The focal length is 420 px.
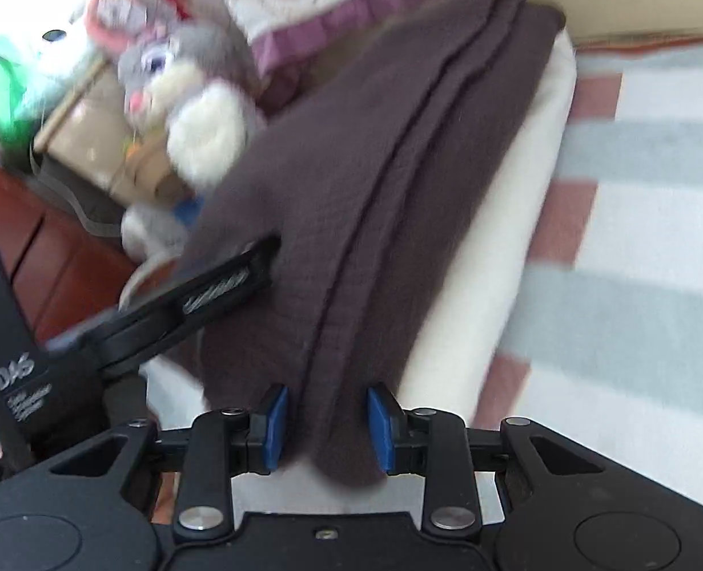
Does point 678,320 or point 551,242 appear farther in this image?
point 551,242

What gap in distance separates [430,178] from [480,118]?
5.8cm

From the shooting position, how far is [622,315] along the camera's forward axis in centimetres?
20.6

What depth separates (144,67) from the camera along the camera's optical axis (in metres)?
0.522

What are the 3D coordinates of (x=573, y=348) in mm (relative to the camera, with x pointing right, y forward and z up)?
(128, 218, -35)

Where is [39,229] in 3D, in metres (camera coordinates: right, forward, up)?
(-0.408, 0.442, 0.078)

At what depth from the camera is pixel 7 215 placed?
409mm

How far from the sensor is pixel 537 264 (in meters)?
0.267

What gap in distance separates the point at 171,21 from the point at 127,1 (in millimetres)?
85

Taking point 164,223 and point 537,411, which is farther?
point 164,223

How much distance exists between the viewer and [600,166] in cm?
26.9

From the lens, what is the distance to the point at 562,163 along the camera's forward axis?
0.295m

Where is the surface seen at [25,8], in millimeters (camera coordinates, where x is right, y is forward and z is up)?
(-756, 611, 679)

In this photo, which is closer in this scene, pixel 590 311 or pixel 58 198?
pixel 590 311

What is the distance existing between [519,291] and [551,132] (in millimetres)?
117

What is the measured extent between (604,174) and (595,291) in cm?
9.9

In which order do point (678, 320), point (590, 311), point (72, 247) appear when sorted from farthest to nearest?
point (72, 247)
point (590, 311)
point (678, 320)

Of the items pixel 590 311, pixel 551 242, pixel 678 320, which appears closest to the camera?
pixel 678 320

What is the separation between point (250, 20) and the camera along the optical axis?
1.496 feet

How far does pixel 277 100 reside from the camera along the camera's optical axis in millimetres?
601

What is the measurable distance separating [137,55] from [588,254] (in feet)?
2.139

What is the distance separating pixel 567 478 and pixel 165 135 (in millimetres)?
575

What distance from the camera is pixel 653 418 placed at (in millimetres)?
162
